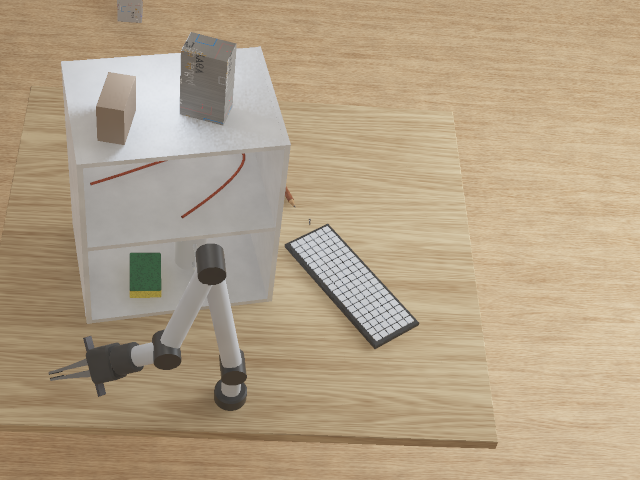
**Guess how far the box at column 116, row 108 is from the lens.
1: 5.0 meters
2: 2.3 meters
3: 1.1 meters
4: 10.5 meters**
2

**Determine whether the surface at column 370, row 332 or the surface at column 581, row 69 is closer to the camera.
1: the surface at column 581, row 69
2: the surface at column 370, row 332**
2

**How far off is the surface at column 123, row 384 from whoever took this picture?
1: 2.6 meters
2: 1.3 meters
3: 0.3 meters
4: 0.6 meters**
1

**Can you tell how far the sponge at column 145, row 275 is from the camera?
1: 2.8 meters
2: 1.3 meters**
1

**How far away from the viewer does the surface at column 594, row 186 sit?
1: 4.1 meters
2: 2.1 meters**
1

